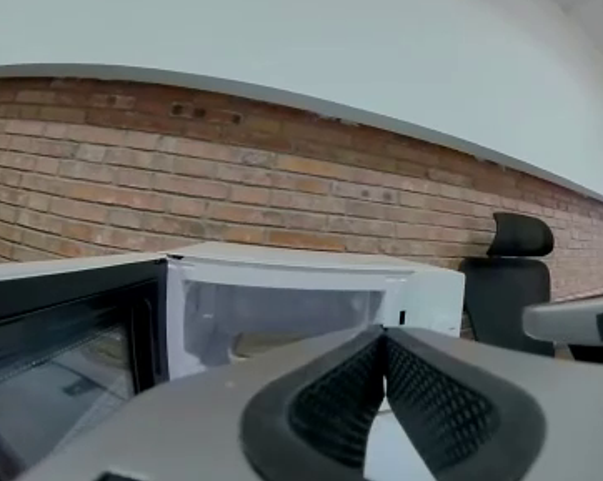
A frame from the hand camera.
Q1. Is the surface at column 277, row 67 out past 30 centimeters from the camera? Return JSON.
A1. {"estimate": true}

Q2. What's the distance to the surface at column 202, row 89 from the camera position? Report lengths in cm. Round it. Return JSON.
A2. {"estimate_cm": 68}

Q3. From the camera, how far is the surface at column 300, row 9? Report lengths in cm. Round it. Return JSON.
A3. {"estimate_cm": 59}

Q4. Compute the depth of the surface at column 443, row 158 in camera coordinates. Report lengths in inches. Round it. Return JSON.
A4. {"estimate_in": 33}

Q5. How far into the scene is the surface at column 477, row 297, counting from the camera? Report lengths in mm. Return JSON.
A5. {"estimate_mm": 730}

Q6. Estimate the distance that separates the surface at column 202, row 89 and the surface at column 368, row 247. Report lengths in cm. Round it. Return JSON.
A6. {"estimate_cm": 72}

